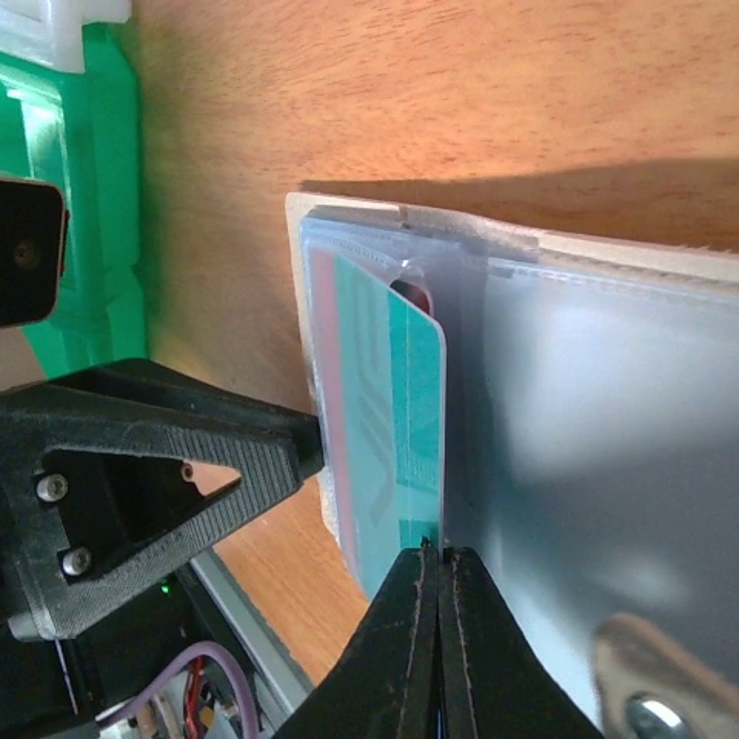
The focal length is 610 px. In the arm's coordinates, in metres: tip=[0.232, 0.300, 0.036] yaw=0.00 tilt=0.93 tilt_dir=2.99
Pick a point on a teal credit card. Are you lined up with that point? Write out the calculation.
Teal credit card: at (382, 377)
Spot straight below the gripper: (542, 528)
Error right in the picture ≈ -0.031 m
Error up in the picture ≈ 0.023 m
Picture right, in the arm's axes = (cos(yaw), sin(yaw)) = (cos(0.00), sin(0.00)) = (1.000, 0.000)
Picture up, in the arm's axes = (-sin(yaw), cos(yaw)) = (0.000, 1.000)
Move = error right × picture right + error up × picture up = -0.031 × (1.000, 0.000) + 0.023 × (0.000, 1.000) = (-0.031, 0.023) m
Goal = tip + move = (0.232, 0.300) + (-0.031, 0.023) = (0.201, 0.323) m
Length of the move = √((-0.031)² + 0.023²) = 0.039 m
Lined up (within 0.02 m)? 0.039 ≥ 0.02, so no
